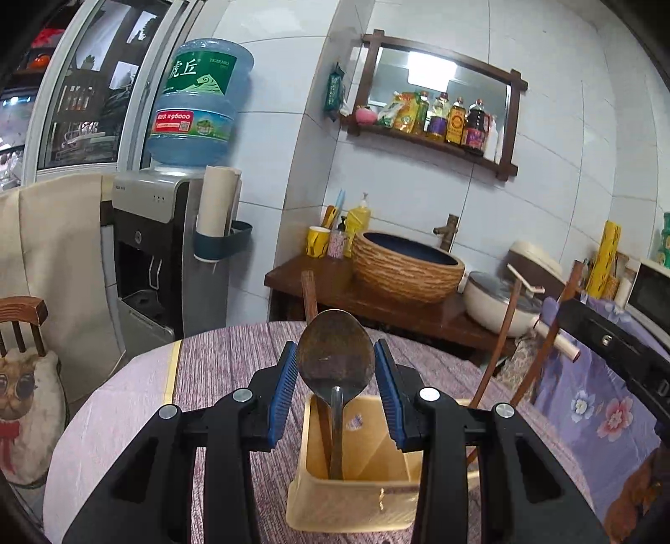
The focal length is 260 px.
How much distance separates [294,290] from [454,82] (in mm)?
1095

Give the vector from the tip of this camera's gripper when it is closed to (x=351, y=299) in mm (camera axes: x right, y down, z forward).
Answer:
(43, 17, 565)

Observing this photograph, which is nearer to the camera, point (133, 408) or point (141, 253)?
point (133, 408)

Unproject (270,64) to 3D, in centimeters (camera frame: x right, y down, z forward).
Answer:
(-20.7, -68.5, 57.5)

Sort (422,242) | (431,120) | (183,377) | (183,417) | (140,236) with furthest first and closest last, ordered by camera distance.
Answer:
(422,242) → (431,120) → (140,236) → (183,377) → (183,417)

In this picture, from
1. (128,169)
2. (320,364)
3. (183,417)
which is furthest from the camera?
(128,169)

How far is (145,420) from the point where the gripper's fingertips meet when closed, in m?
0.273

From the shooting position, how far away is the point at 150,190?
0.474 m

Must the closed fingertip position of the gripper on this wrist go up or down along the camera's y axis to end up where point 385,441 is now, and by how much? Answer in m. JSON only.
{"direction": "down", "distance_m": 0.090}

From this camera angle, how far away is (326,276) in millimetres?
811

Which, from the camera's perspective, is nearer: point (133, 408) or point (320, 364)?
point (320, 364)

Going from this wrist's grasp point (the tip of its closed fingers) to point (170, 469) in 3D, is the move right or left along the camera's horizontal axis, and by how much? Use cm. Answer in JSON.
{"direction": "left", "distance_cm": 4.2}

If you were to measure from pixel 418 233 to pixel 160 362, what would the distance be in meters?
1.003

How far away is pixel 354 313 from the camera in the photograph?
27.26 inches

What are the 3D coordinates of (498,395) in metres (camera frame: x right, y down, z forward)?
(0.325, 0.229, 0.399)

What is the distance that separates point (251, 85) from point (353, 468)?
94.0 centimetres

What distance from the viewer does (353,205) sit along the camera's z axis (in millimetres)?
1058

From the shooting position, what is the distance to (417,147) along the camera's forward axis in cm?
92.4

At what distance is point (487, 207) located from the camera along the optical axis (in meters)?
0.926

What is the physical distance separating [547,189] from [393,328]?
97.8cm

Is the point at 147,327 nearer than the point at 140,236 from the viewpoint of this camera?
No

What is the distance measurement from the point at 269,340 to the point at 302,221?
56.5 centimetres

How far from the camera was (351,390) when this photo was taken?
10.9 cm

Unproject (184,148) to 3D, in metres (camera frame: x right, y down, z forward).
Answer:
(-0.392, -0.343, 0.515)

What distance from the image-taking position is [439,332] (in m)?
0.653

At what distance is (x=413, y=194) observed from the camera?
98.9 centimetres

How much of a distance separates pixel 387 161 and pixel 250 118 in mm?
580
